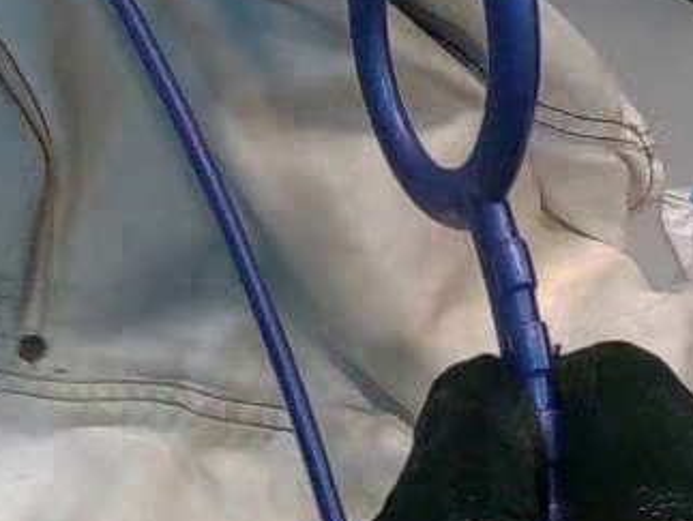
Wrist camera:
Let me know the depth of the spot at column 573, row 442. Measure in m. Maybe 0.079 m.
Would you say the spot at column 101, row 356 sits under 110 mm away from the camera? no
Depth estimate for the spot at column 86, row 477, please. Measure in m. 0.247 m from the camera.
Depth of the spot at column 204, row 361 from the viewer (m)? Somewhere near 0.247 m.
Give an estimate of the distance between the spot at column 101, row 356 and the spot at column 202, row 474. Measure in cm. 4.3 cm
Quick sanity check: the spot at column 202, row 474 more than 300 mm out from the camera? no
